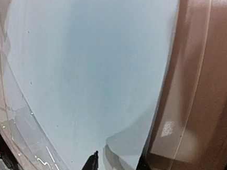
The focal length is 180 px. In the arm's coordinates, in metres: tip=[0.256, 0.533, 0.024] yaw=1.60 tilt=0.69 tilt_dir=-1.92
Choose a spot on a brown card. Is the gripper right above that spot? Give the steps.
Brown card: pixel (217, 50)
Where the gripper would land: (123, 156)
Error right in the image ~ 0.045 m
Error up in the image ~ 0.065 m
Image right, in the arm's axes = (cos(yaw), sin(yaw)) = (cos(1.60), sin(1.60)) = (-0.029, 1.000)
Image up, in the arm's axes = (-sin(yaw), cos(yaw)) = (-1.000, -0.029)
Move = error right * image right + error up * image up = 0.045 * (-0.029, 1.000) + 0.065 * (-1.000, -0.029) = (-0.066, 0.043) m
Goal = tip + move = (0.256, 0.533) + (-0.066, 0.043) = (0.190, 0.576) m
Distance to move = sqrt((-0.066)**2 + 0.043**2) = 0.079 m
Lined up (within 0.02 m)? 0.079 >= 0.02, so no
